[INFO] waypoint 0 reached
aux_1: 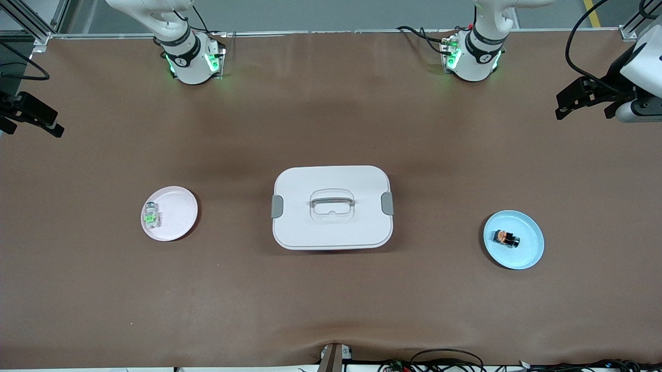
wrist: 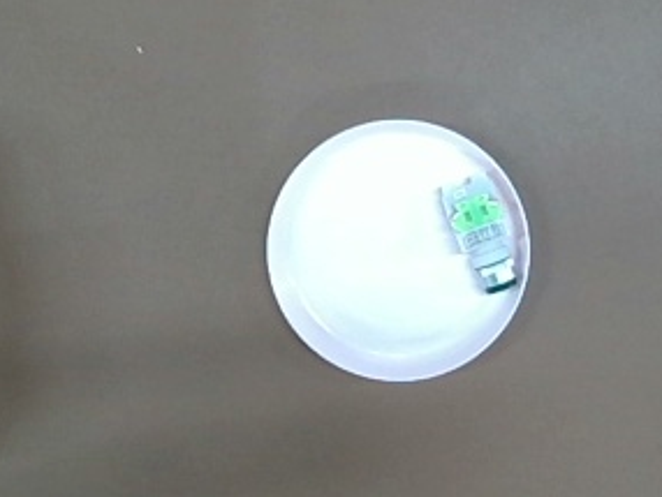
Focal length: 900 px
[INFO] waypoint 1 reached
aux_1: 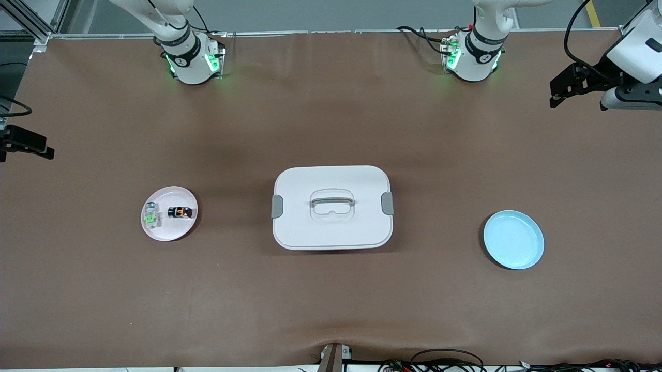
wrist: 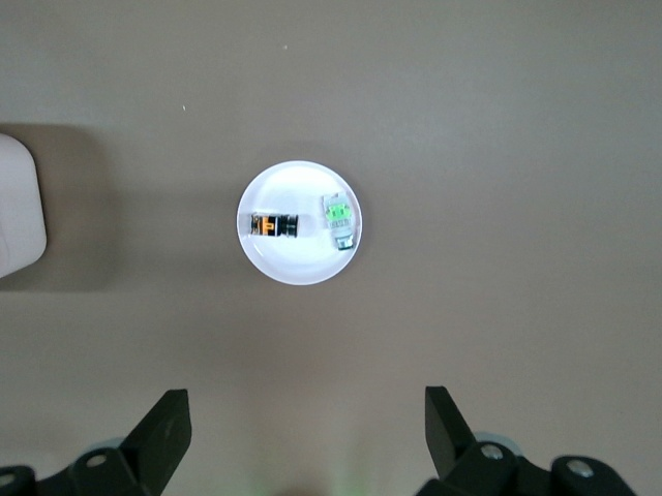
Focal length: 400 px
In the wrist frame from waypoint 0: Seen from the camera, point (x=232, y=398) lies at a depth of 26 inches.
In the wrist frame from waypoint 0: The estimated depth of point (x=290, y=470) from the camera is 26 inches.
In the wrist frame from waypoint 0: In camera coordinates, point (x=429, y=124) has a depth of 25 inches.
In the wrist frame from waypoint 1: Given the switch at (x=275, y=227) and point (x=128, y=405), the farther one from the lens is point (x=128, y=405).
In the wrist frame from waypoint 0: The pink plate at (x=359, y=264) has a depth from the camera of 25 inches.
